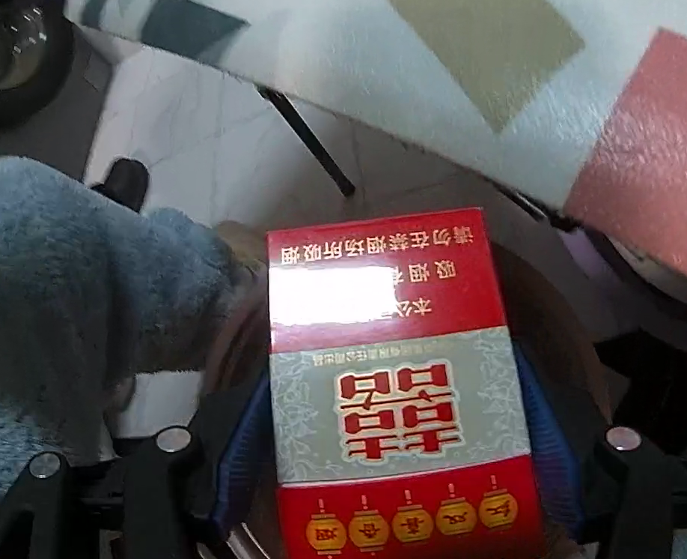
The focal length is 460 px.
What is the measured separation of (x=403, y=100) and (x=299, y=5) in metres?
0.078

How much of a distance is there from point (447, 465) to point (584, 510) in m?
0.034

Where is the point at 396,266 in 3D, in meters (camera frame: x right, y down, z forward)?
(0.012, -0.003, 0.108)

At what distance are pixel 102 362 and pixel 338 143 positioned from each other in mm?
581

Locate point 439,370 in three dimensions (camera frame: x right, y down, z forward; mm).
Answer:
(21, 20, 99)

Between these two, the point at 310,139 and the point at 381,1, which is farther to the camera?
the point at 310,139

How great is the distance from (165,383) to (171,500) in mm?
834

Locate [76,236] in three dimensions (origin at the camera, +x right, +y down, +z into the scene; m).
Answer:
(-0.205, -0.028, 0.309)

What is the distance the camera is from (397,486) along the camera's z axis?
3.63 inches

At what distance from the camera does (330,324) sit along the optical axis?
105 mm

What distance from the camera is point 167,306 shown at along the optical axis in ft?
1.328

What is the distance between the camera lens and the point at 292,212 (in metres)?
0.770

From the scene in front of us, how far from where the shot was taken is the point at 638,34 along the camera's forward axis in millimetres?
101

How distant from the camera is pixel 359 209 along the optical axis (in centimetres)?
71.6

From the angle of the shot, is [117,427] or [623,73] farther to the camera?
[117,427]

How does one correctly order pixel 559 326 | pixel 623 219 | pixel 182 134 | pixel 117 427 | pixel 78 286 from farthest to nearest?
pixel 182 134 → pixel 117 427 → pixel 78 286 → pixel 559 326 → pixel 623 219

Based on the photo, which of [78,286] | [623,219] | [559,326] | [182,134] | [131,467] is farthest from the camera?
[182,134]

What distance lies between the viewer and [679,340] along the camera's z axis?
31.5 centimetres

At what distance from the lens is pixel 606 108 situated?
10.0 centimetres

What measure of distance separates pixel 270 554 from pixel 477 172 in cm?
26.6

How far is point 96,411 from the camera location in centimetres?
30.2

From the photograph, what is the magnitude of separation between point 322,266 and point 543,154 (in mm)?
63

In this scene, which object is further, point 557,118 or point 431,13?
point 431,13
